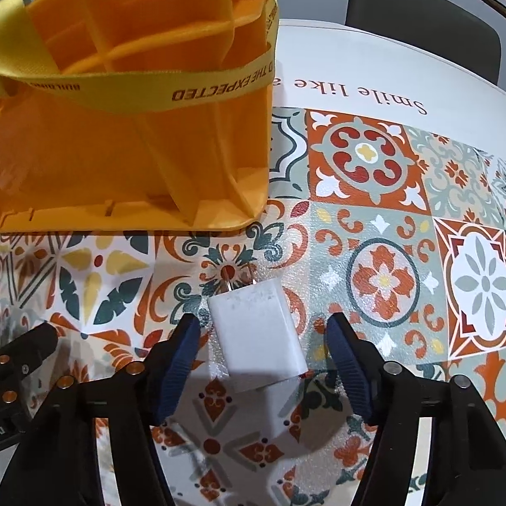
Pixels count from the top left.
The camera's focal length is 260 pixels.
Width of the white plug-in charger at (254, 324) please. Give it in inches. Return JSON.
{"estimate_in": 1.4}
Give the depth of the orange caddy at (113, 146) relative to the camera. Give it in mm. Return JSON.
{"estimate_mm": 92}
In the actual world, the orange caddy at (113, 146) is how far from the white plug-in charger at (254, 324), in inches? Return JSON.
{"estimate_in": 4.0}
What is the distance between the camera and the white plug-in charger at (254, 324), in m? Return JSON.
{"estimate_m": 0.110}
